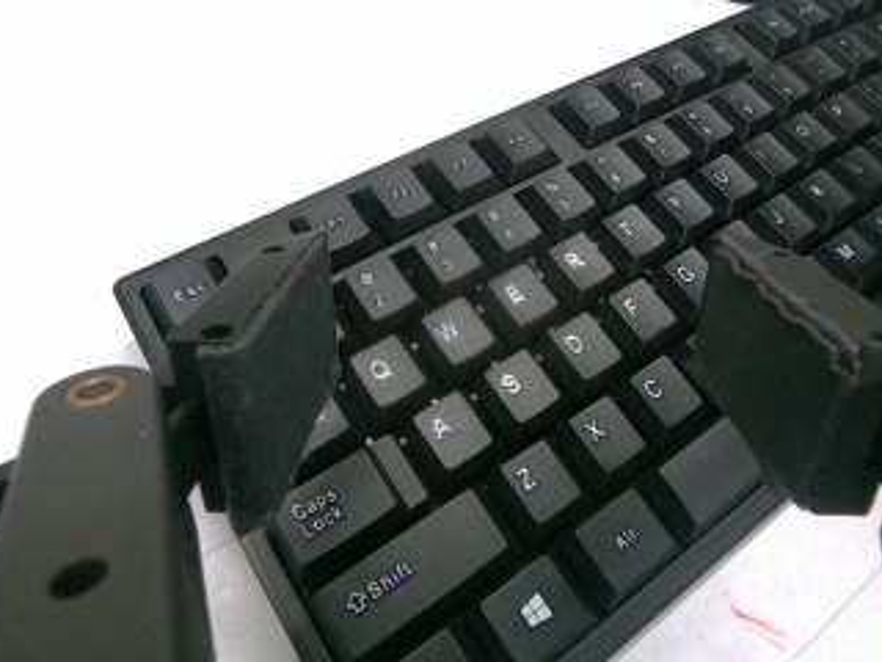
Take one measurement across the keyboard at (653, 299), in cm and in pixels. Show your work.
Physical size ≈ 13.4 cm
Edges: (562, 89), (754, 532)
Size in the image = √((754 − 562)² + (532 − 89)²) = 483 px
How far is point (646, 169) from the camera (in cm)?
17.3
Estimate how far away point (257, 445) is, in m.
0.078
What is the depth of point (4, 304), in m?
0.150
